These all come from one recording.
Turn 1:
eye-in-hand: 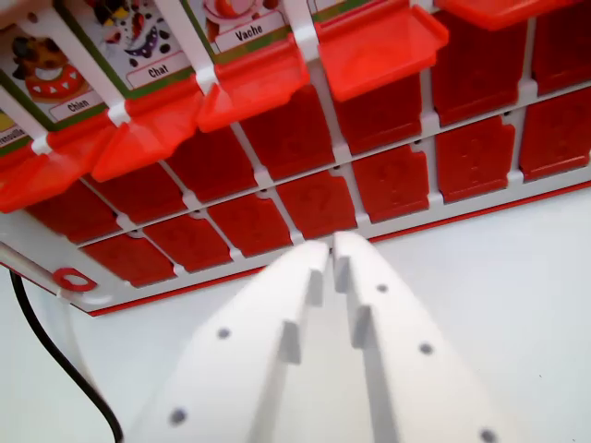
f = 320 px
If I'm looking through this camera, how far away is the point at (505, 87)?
around 10.4 cm
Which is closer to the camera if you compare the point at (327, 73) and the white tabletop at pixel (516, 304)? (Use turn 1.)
the point at (327, 73)
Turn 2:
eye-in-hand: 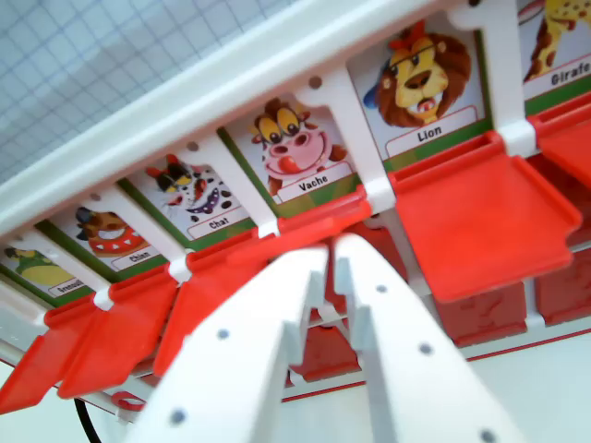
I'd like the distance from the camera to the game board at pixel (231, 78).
around 6.3 cm
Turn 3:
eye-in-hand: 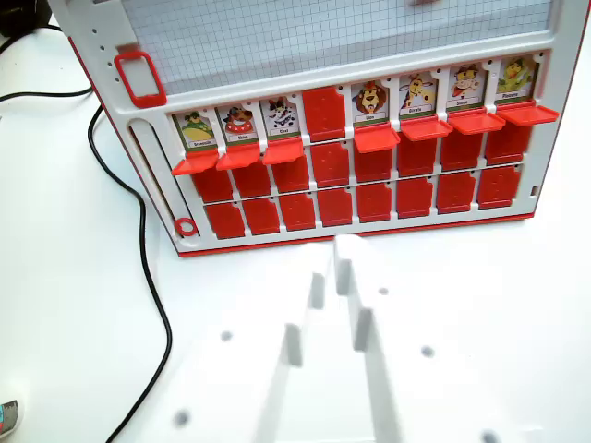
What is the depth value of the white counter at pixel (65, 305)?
around 30.4 cm
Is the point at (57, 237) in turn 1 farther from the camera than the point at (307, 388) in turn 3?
no
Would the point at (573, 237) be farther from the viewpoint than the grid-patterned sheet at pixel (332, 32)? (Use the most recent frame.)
yes
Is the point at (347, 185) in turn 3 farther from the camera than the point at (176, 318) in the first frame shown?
yes
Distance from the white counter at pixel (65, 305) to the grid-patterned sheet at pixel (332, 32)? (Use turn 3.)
around 33.1 cm
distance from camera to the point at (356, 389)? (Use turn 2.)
around 15.1 cm
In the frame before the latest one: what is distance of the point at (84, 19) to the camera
around 5.9 cm
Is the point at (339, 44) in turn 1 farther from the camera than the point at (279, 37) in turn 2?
yes
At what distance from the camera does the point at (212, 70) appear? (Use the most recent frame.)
around 20.9 cm
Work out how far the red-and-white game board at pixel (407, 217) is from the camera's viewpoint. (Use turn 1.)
around 14.3 cm
